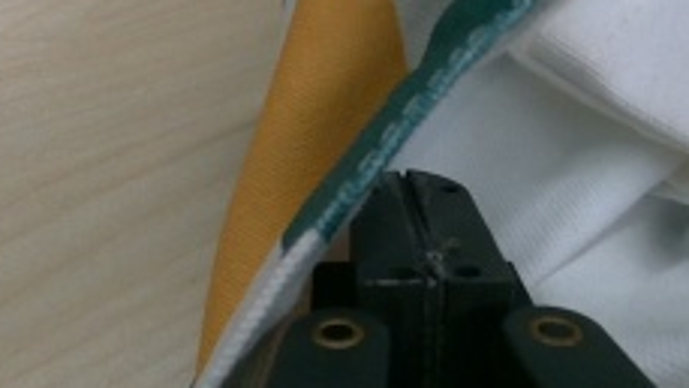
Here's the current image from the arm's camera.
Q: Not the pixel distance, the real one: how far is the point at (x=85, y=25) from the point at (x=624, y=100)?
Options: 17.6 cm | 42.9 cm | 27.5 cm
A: 17.6 cm
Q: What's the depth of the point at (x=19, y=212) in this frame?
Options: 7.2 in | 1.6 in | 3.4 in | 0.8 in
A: 7.2 in
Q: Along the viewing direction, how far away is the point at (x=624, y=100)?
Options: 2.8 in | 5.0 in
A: 5.0 in
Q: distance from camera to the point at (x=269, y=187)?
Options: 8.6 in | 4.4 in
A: 4.4 in
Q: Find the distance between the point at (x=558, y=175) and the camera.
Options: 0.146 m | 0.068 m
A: 0.146 m
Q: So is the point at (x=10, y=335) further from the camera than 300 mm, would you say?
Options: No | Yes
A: No
